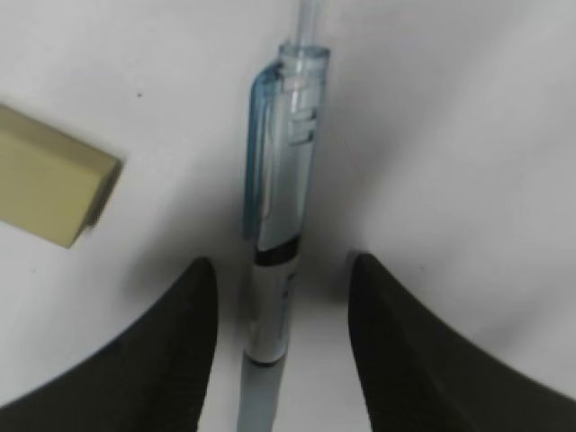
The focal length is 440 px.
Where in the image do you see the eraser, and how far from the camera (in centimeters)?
[49, 189], 9.0 centimeters

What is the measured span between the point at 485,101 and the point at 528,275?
0.168 ft

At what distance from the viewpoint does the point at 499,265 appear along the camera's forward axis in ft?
0.380

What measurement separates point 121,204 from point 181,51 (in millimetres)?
39

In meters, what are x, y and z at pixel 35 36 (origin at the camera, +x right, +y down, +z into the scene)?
(-0.050, -0.032, 0.087)

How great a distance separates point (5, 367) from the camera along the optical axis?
5.06 inches

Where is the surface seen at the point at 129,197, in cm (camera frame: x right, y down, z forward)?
(-3.8, 0.0, 10.4)

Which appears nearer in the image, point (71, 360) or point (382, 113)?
point (382, 113)

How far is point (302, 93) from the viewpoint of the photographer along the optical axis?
8.5 centimetres

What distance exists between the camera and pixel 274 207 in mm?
94

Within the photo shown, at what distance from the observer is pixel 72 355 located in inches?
4.98

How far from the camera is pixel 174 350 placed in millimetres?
79

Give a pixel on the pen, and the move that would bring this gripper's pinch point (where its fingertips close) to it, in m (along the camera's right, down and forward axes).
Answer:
(280, 217), offset (-0.001, -0.022, -0.026)

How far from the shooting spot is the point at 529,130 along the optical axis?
0.099 meters

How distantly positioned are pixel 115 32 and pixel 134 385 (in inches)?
2.55

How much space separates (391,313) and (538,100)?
5.6 centimetres

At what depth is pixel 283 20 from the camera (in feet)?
0.283

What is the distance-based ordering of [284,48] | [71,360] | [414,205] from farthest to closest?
[71,360]
[414,205]
[284,48]

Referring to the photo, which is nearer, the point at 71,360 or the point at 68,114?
the point at 68,114
